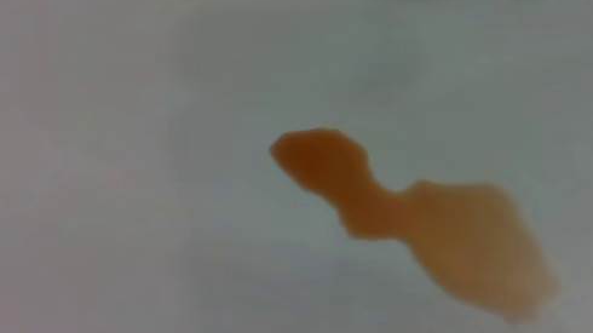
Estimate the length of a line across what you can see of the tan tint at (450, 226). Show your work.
Real size ≈ 12.2 cm
Opposite edges: (290, 133), (557, 289)
Apparent size = √((557 - 290)² + (289 - 133)²) = 309 px
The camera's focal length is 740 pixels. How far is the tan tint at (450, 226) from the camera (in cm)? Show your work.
Depth = focal length · real size / apparent size = 740 · 12.2 / 309 = 29.2 cm
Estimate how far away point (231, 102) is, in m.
0.311
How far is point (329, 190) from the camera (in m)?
0.293
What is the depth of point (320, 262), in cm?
27.7
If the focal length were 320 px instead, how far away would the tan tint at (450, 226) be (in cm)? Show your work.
Depth = focal length · real size / apparent size = 320 · 12.2 / 309 = 12.6 cm
